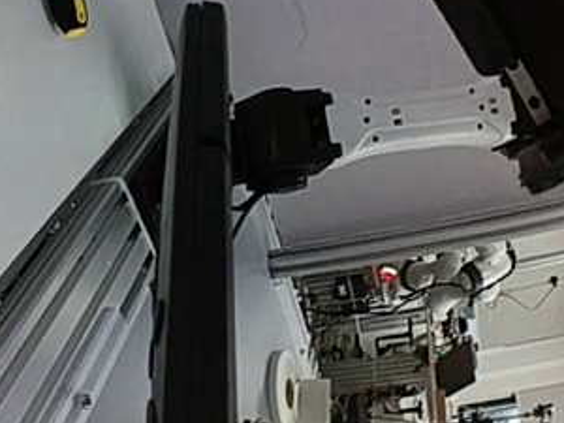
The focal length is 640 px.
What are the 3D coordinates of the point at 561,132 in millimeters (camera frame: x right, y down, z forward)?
(118, -30, 252)

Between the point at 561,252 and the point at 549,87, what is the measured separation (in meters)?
3.76

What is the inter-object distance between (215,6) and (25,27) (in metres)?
0.32

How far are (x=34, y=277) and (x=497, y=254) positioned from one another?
75.25 inches

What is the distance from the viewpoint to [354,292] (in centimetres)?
293.5

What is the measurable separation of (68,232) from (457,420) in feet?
8.70

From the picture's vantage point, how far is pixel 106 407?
42.2cm

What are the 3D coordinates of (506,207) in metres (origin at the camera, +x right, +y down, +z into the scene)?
(0.295, 0.000, 0.810)

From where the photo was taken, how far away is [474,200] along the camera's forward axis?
0.81m

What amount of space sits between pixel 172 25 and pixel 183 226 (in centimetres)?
65.5

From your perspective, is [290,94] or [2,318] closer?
[2,318]

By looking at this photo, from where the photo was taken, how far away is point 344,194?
832mm

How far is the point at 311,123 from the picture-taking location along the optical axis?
55.0cm

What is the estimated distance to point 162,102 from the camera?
0.63 meters

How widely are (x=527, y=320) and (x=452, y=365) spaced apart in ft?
8.57

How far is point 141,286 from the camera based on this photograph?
19.93 inches

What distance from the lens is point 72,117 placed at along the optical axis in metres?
0.47

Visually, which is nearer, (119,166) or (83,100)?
(83,100)

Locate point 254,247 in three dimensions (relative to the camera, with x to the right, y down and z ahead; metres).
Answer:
(-0.035, 0.046, 0.822)

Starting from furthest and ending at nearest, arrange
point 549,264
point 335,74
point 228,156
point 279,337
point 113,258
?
point 549,264
point 279,337
point 335,74
point 113,258
point 228,156

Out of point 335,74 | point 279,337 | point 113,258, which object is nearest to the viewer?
point 113,258

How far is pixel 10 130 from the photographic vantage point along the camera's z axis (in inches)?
15.21

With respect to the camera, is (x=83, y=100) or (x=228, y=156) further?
(x=83, y=100)
